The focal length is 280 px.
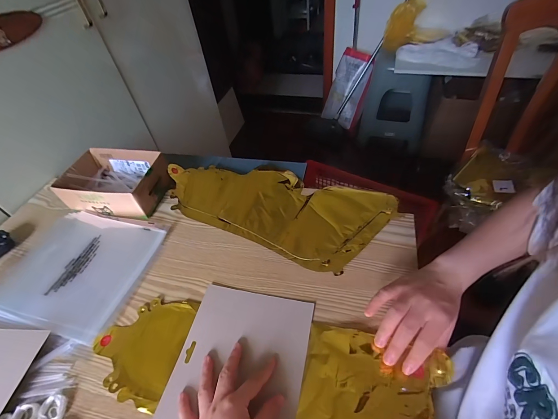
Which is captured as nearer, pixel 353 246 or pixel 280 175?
pixel 353 246

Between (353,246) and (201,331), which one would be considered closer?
(201,331)

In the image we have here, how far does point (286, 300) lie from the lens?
415 millimetres

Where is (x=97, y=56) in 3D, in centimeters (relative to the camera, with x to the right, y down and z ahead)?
(-48.5, -40.7, 75.5)

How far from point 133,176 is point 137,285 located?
27.5 centimetres

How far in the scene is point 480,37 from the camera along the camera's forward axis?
1817 mm

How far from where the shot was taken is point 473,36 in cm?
185.7

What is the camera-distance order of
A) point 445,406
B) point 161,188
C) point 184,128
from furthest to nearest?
point 184,128, point 161,188, point 445,406

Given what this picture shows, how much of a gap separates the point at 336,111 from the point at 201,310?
6.613ft

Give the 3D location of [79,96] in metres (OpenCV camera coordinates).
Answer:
(-0.526, -0.298, 0.747)

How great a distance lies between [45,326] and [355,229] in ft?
1.654

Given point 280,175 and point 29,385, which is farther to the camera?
point 280,175

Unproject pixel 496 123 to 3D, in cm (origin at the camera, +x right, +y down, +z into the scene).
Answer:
(130.5, -51.3, 169.6)

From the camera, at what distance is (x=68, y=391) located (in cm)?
36.2

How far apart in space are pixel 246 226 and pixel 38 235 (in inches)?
16.73

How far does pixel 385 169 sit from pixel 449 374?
180.9 centimetres

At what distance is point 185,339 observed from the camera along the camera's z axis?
1.297 feet

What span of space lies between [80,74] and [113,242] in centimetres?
50.9

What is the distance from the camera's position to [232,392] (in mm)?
311

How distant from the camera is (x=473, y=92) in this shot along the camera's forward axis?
1594 millimetres

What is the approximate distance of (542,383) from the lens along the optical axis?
24.5 centimetres

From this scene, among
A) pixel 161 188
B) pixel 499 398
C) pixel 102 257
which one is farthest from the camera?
pixel 161 188

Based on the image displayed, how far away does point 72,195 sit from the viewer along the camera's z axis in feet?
1.764
